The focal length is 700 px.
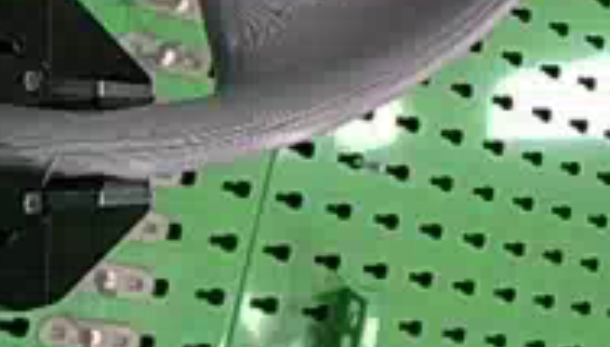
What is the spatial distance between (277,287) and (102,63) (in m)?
0.542

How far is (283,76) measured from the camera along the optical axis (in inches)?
6.19

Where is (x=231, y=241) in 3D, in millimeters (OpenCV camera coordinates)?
(-64, 63, 675)

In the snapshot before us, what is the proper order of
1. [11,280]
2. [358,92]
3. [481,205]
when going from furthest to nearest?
1. [481,205]
2. [358,92]
3. [11,280]

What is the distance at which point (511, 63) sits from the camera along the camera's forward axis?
74.0cm

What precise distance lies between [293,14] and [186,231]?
50.4 centimetres

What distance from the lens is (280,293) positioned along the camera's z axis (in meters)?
0.671

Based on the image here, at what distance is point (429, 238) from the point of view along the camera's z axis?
0.703 metres

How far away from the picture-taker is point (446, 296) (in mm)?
708

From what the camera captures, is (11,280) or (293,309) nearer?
(11,280)

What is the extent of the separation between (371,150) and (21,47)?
0.571 m

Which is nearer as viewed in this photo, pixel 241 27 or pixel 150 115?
pixel 150 115

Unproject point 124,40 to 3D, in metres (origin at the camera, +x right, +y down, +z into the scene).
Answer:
(-0.152, -0.116, 0.638)

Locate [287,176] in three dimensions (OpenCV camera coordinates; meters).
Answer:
(-0.014, 0.003, 0.671)

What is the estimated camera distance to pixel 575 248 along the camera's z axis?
29.16 inches

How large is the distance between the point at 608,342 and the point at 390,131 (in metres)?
0.352

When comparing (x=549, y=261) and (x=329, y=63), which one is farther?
(x=549, y=261)

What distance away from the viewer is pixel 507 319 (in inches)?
28.49

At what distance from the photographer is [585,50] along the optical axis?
0.740m

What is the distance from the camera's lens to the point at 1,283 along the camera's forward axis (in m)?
0.123

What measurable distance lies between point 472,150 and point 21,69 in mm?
627

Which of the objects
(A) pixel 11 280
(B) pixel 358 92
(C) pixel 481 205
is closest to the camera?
(A) pixel 11 280
